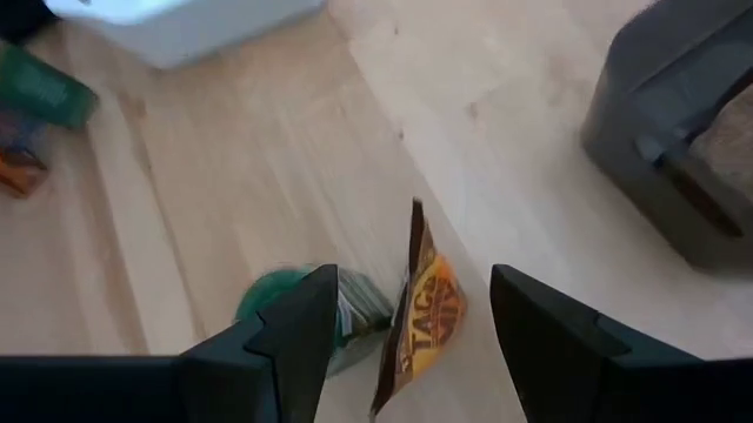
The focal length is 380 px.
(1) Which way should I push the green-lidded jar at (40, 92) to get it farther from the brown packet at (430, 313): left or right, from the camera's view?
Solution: left
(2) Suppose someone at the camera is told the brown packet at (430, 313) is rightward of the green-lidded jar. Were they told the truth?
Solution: yes
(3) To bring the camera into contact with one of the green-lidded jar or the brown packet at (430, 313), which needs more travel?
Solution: the green-lidded jar
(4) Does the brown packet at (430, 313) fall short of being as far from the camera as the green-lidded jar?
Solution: yes
